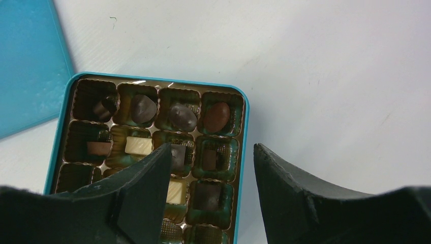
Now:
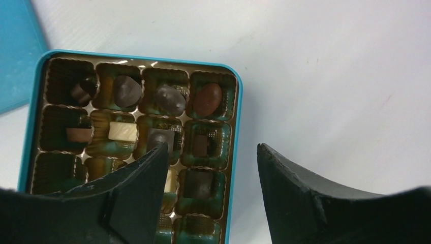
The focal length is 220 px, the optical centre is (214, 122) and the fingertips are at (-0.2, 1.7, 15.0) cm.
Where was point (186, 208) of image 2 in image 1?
[196, 219]
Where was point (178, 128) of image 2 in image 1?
[189, 144]
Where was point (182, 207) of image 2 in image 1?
[192, 218]
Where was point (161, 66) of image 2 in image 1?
[176, 87]
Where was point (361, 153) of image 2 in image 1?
[363, 169]
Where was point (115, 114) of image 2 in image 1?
[132, 129]
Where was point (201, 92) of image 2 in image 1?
[210, 110]
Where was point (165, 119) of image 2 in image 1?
[178, 134]
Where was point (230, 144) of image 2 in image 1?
[237, 158]
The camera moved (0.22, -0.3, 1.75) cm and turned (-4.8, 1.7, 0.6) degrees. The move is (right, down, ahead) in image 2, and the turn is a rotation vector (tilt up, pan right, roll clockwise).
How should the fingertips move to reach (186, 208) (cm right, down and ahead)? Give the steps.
In image 1: (196, 219)
Lens distortion: small
Without the rotation = (196, 219) rotated by (4.8, -1.7, -0.6) degrees = (191, 198)
Parallax in y = 198 - 208 = -10 px
Pixels from centre = 198 - 122 = 76 px
Depth = (focal length * move down - pixels from centre * move ahead) / parallax = (220 * (-0.3) - 76 * 1.75) / (-10) = (-66 - 133) / (-10) = -199 / (-10) = 19.9 cm
Right of the camera = (x - centre x) * depth / focal length = (186 - 214) * 19.9 / 220 = -2.5 cm
Down from the camera = (y - centre y) * depth / focal length = (208 - 122) * 19.9 / 220 = 7.8 cm
From the fingertips = (right, down, depth) - fingertips = (-2.5, 7.8, 19.9) - (-0.2, 1.7, 15.0) = (-2.3, 6.1, 4.9) cm
Between the fingers? no
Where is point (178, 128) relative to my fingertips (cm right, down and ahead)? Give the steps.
In image 1: (189, 144)
Lens distortion: small
Without the rotation = (189, 144) rotated by (4.8, -1.7, -0.6) degrees = (183, 126)
Parallax in x = 183 - 178 = 5 px, too small to triangulate
Depth by eye ≈ 21.9 cm
Right of the camera = (x - centre x) * depth / focal length = (178 - 214) * 21.9 / 220 = -3.6 cm
Down from the camera = (y - centre y) * depth / focal length = (128 - 122) * 21.9 / 220 = 0.6 cm
From the fingertips = (right, down, depth) - fingertips = (-3.6, 0.6, 21.9) - (-0.2, 1.7, 15.0) = (-3.4, -1.1, 6.9) cm
Between the fingers? no
